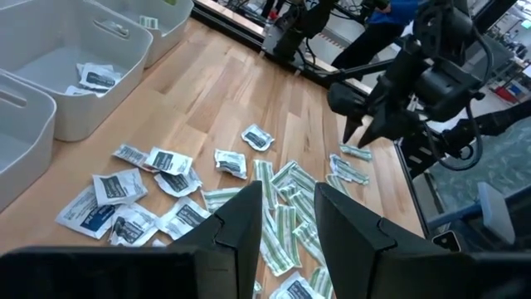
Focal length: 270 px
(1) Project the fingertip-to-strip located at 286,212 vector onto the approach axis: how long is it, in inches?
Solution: 9.6 inches.
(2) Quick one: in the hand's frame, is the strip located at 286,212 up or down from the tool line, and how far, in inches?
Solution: Down: 6.4 inches.
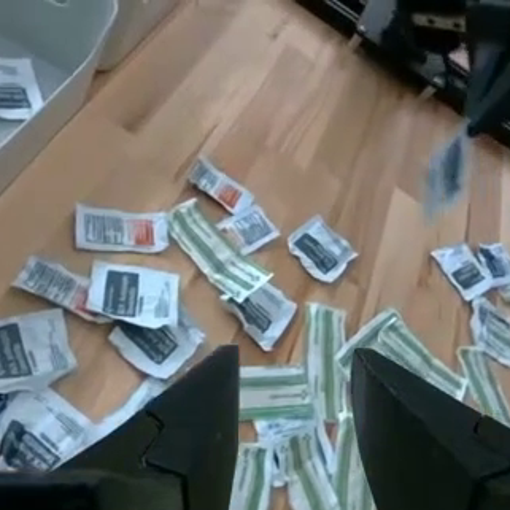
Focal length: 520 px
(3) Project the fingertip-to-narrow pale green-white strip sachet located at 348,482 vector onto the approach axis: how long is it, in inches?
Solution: 6.8 inches.
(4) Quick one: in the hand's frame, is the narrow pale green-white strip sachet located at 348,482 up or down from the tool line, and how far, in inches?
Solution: Down: 6.9 inches.
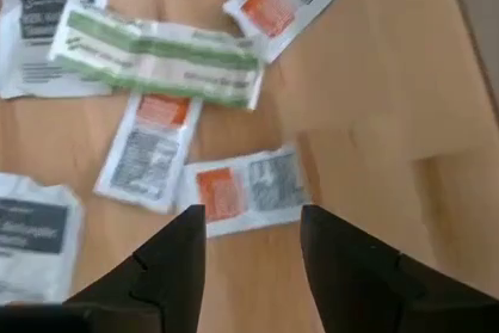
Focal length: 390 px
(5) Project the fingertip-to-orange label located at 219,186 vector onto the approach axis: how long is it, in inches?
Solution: 2.1 inches.
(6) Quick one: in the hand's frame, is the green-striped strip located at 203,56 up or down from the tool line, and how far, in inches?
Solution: Up: 1.4 inches.
